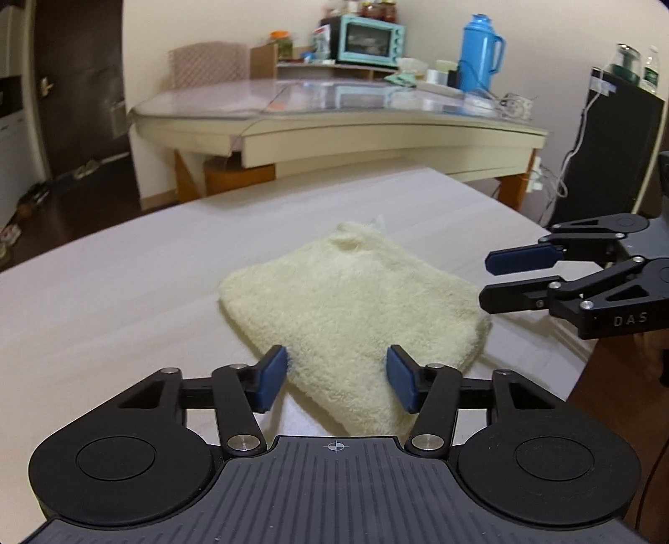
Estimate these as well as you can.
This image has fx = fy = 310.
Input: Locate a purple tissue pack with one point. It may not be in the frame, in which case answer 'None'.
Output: None
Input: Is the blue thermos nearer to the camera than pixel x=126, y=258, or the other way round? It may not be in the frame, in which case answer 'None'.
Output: pixel x=126, y=258
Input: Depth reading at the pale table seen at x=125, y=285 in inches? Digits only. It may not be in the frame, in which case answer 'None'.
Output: 8.5
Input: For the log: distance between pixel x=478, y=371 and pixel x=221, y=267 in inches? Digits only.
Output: 8.0
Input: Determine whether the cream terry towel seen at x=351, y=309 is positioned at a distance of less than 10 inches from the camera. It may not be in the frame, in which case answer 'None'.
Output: Yes
